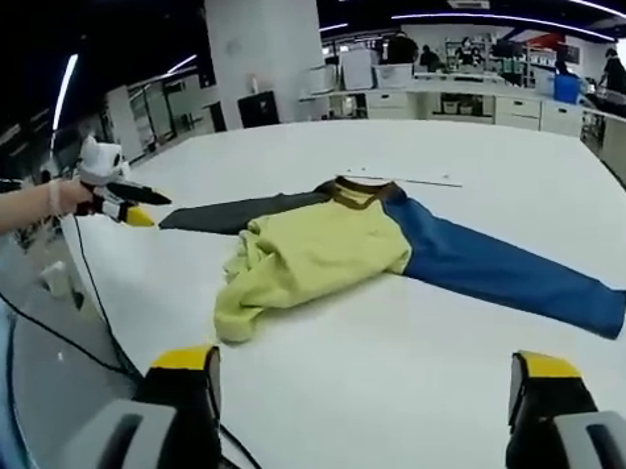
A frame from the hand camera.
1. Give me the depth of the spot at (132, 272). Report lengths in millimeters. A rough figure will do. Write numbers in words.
four hundred eighty-three millimetres
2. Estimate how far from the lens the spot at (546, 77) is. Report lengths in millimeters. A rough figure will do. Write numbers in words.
one thousand five hundred eighty-six millimetres
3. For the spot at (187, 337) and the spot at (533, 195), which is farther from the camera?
the spot at (533, 195)
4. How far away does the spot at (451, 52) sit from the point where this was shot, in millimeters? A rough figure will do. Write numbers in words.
four thousand six hundred one millimetres
